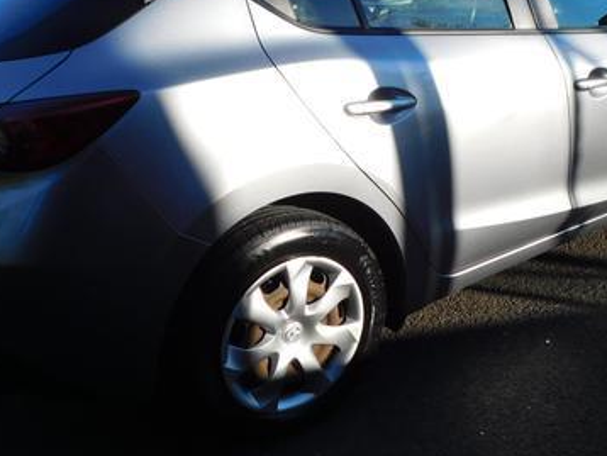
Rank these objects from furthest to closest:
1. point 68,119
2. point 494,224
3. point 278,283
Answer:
point 494,224 > point 278,283 > point 68,119

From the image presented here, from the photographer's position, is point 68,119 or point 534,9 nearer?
point 68,119

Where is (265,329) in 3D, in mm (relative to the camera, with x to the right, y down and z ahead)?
(-111, 302, 2405)

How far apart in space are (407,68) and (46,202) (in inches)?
46.5

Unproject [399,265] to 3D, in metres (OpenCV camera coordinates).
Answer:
(0.33, 0.13, 2.66)

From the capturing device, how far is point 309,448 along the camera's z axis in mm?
2525

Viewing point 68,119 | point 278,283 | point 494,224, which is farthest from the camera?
point 494,224

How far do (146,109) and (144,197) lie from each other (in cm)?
23

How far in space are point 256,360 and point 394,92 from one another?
0.93 m

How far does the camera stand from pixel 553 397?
265cm

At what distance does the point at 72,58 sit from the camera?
213cm

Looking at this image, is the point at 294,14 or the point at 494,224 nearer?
the point at 294,14

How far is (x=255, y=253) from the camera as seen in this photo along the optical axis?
2.25m

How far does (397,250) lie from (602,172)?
111 cm

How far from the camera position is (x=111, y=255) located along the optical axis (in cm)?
209

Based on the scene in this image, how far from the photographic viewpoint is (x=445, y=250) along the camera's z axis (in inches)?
108

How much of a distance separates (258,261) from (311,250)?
19 centimetres

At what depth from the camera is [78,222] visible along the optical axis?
2047 mm

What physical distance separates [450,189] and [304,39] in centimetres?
73

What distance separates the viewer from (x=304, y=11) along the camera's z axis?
2436 millimetres

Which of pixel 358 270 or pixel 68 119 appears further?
pixel 358 270

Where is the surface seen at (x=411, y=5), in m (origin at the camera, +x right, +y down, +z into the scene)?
(0.38, -0.78, 2.70)

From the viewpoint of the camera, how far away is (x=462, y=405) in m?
2.64
